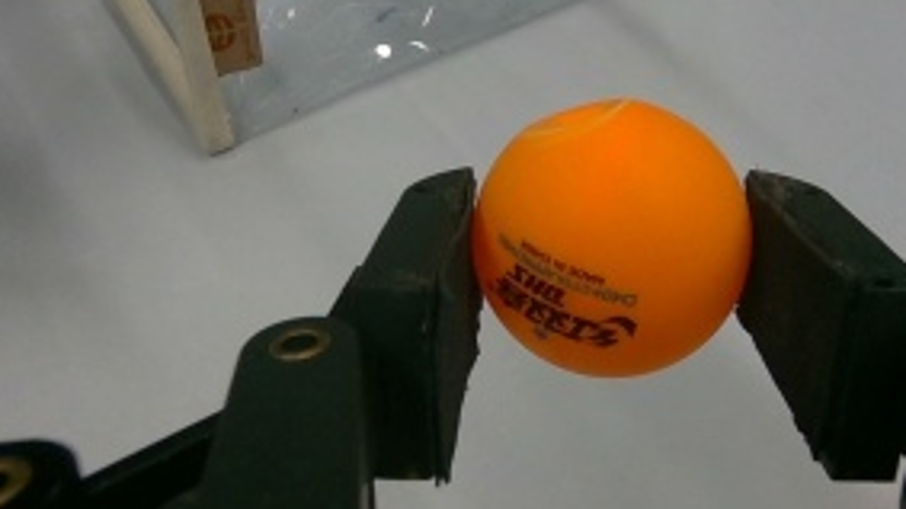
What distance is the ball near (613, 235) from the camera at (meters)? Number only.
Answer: 0.073
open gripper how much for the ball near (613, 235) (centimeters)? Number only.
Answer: 3.3
